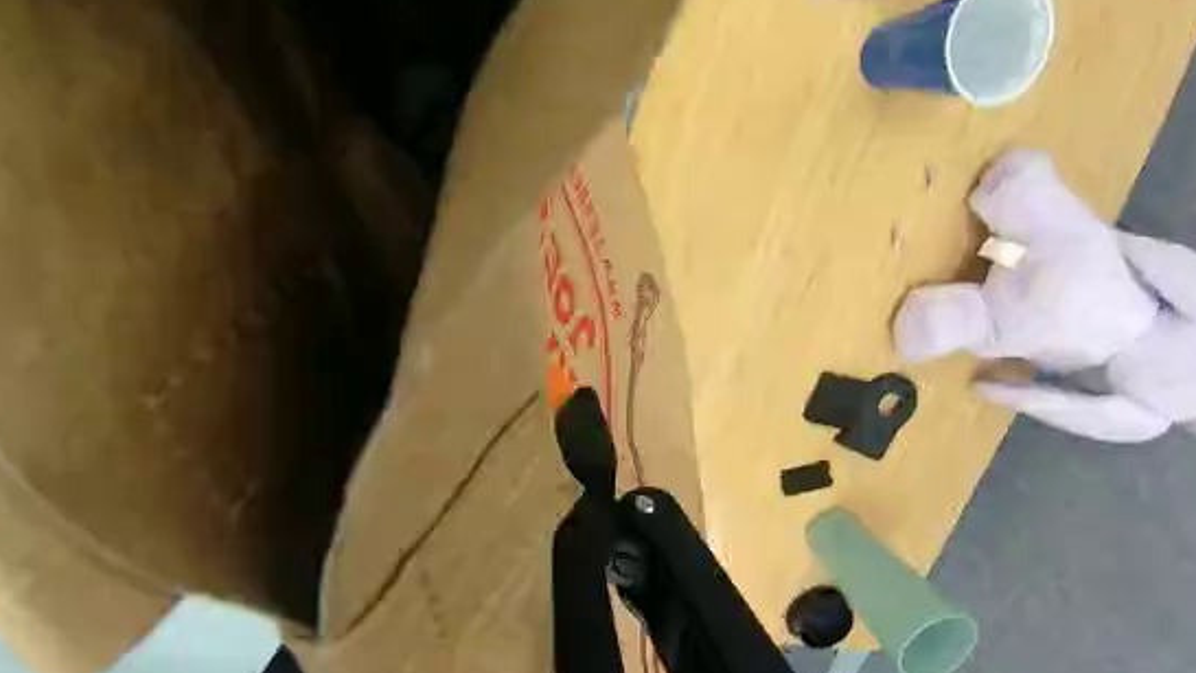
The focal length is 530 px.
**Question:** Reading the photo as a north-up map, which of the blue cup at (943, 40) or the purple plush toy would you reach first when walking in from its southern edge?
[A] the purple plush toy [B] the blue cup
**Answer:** [A] the purple plush toy

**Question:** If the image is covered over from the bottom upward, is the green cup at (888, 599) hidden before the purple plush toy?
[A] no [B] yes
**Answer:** [B] yes

